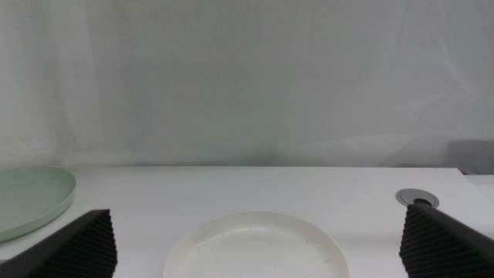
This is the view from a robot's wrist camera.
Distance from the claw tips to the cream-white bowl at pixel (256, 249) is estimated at 12 inches.
